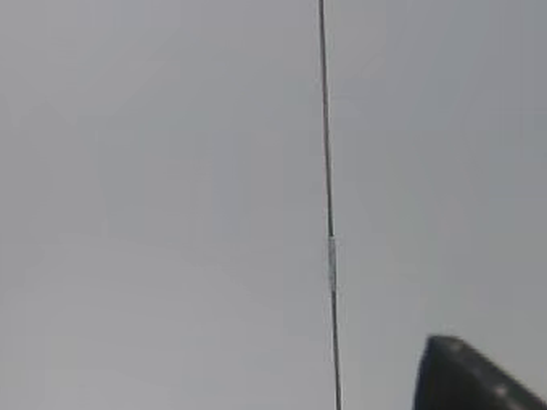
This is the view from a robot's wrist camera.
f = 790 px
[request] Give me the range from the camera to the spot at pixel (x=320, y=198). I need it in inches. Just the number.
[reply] 23.7
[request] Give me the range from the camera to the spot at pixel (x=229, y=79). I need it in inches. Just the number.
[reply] 22.3
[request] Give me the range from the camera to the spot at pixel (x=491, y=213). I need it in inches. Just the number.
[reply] 24.5
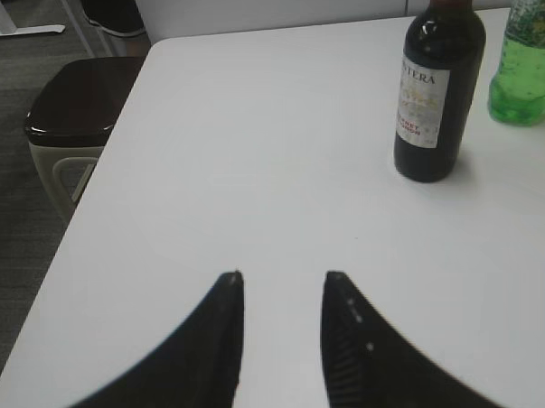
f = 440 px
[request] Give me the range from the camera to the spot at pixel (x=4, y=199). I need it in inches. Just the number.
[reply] 59.0
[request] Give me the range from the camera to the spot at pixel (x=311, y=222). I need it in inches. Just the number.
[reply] 17.4
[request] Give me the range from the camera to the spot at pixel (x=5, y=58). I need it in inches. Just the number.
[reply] 83.3
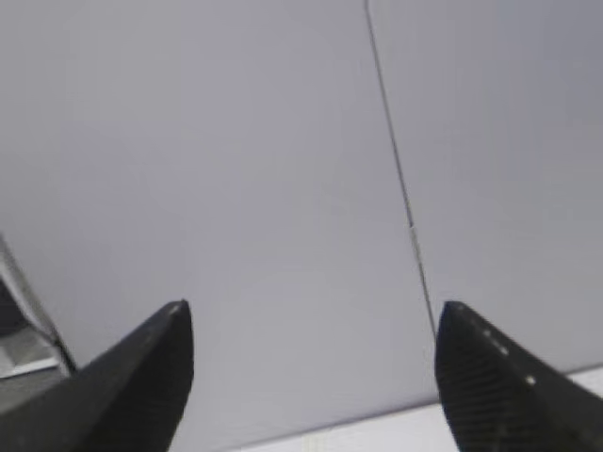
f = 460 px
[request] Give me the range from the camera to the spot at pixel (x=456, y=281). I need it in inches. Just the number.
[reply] 19.9
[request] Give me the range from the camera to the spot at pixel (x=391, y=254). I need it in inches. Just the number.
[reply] 19.3
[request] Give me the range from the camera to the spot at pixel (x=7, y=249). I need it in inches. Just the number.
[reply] 18.3
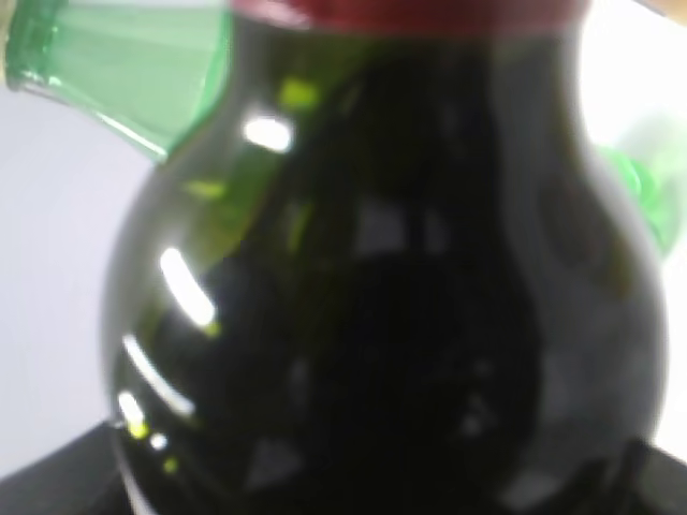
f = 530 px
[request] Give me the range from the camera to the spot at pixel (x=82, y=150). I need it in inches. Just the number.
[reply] 15.0
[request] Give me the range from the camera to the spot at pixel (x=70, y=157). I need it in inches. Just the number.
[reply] 15.0
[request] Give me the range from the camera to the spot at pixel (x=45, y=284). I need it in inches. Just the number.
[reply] 16.1
